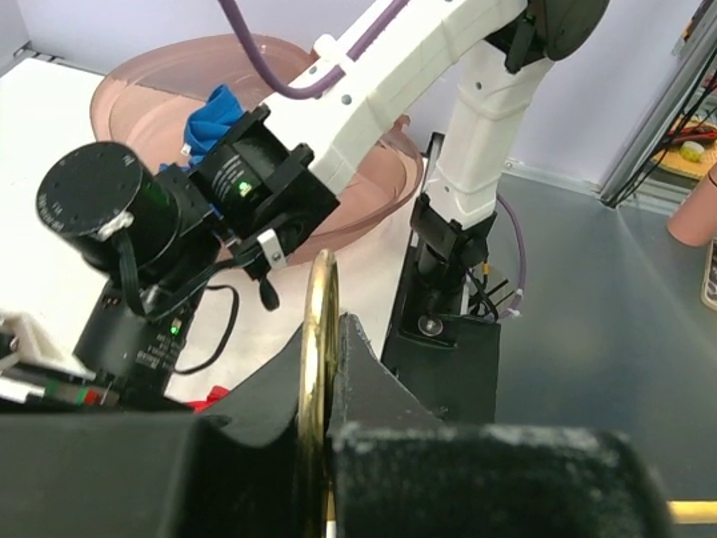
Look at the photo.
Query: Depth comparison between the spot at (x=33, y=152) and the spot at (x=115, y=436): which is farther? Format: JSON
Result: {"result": "spot at (x=33, y=152)"}
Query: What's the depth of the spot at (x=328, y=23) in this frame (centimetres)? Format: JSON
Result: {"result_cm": 77.9}
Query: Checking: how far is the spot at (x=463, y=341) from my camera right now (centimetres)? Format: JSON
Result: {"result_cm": 63.2}
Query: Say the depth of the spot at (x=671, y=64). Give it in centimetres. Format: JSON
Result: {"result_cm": 70.4}
